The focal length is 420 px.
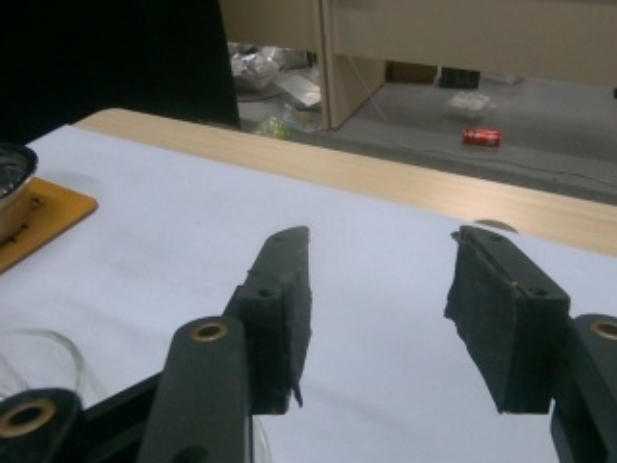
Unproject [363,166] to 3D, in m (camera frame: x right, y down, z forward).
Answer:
(0.058, -0.068, 0.436)

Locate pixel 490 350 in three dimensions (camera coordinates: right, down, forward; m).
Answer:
(0.035, 0.023, 0.078)

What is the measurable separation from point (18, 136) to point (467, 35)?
1.414 metres

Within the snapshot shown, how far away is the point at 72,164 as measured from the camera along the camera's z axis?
460mm

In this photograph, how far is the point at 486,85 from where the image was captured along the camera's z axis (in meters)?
2.096

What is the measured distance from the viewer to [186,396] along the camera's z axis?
5.6cm

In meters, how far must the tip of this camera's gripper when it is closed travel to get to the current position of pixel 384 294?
0.173

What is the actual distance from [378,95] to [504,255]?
216.4 centimetres

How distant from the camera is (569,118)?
1.764 m

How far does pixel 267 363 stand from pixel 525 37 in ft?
5.007

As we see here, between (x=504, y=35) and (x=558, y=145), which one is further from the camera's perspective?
(x=558, y=145)

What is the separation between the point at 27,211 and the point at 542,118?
1.970 m

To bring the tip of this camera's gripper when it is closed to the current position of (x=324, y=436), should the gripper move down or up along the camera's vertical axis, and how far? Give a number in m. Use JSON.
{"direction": "down", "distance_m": 0.099}

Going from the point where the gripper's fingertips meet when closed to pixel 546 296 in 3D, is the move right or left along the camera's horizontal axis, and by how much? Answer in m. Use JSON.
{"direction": "right", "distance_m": 0.021}

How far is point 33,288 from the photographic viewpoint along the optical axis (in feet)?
1.059

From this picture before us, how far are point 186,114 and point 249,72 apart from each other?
2.414 ft

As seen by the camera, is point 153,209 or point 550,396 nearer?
point 550,396

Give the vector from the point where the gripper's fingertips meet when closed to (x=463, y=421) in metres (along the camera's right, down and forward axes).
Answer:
(0.061, 0.092, 0.098)

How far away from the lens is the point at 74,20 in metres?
1.302

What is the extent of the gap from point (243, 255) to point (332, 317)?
9.1 centimetres

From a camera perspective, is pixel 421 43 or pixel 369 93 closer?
pixel 421 43

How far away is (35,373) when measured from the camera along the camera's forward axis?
183 mm

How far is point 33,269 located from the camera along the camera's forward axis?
13.34 inches

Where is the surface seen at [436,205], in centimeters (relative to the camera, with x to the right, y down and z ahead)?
(11.8, -2.4, 37.5)

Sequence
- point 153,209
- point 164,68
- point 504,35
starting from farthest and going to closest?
1. point 164,68
2. point 504,35
3. point 153,209

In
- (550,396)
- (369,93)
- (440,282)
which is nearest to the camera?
(550,396)

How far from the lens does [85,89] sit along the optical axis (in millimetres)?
1400
